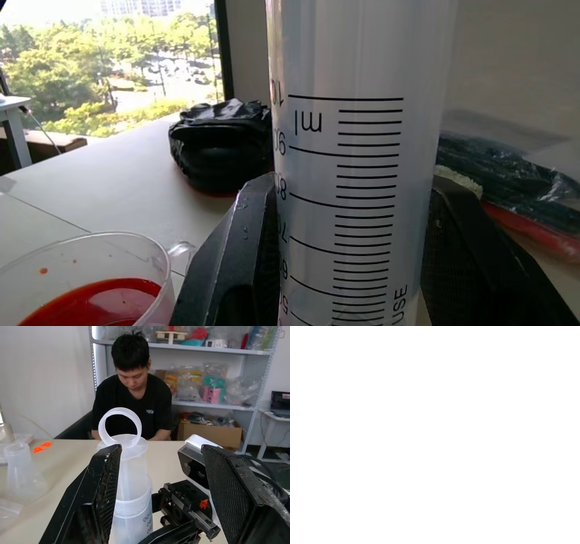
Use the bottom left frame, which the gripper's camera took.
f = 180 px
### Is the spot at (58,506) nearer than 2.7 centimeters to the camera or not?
Nope

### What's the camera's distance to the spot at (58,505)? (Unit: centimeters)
Roughly 6.1 centimeters.

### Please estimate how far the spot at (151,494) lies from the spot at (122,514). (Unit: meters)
Around 0.028 meters.

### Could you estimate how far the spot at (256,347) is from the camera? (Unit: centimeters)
About 149.0 centimeters from the camera.

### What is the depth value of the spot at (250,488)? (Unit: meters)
The spot at (250,488) sits about 0.063 meters away.

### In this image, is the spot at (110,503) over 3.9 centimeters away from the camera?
Yep

